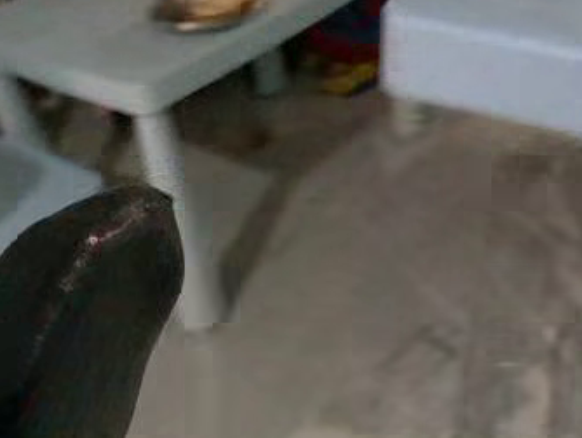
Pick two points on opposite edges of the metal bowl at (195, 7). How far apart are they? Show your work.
Real size ≈ 16.4 cm
Endpoints: (153, 12), (263, 0)
Apparent size = √((263 - 153)² + (12 - 0)²) = 111 px
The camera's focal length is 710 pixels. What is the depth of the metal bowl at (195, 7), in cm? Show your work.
Distance from the camera = focal length × real size / apparent size = 710 × 16.4 / 111 = 104.9 cm
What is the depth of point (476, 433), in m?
0.997
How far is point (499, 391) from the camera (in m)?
1.048
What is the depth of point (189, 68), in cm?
98.3
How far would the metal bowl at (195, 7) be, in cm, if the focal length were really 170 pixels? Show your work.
Distance from the camera = focal length × real size / apparent size = 170 × 16.4 / 111 = 25.1 cm
